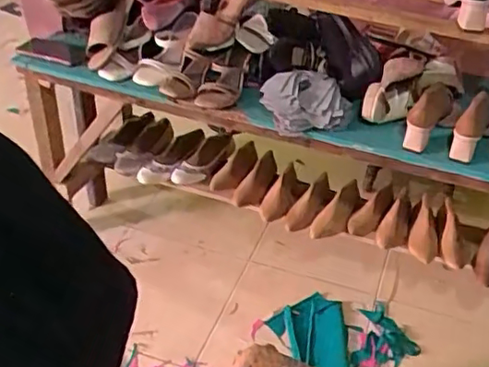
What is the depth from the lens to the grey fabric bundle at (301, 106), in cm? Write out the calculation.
Edge pixels: (260, 103), (353, 104)
Real span parallel to the image plane: about 21.2 cm
Span in the image = sqrt((353 - 260)^2 + (104 - 103)^2) = 93 px
Focal length: about 580 px
Distance = focal length * real span / span in the image = 580 * 21.2 / 93 = 132.2 cm
